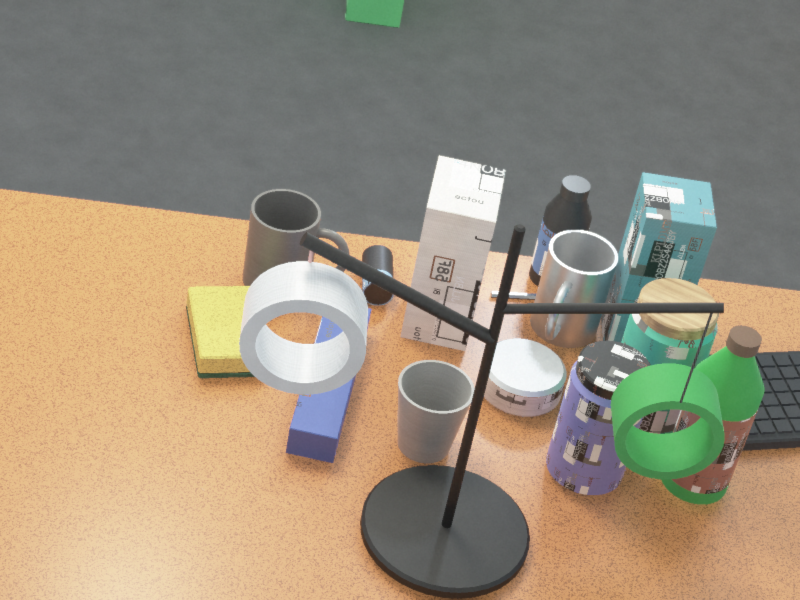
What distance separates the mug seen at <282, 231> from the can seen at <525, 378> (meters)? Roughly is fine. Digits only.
0.3
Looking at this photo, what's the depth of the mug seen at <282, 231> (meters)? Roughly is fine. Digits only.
1.8
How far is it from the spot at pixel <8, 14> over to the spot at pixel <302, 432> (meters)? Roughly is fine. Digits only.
2.2
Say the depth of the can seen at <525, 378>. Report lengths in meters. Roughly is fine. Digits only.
1.8
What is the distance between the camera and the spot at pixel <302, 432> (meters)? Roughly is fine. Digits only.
1.7
